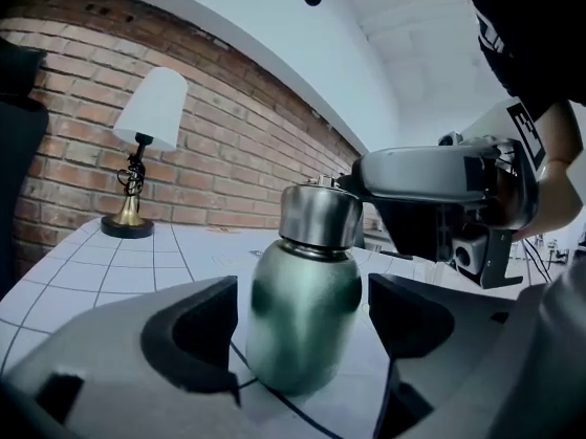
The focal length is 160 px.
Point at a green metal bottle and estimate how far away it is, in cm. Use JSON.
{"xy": [307, 284], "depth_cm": 7.2}
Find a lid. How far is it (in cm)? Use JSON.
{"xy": [319, 215], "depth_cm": 8.0}
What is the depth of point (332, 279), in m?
0.076
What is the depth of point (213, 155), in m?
0.492
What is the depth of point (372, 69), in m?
1.293
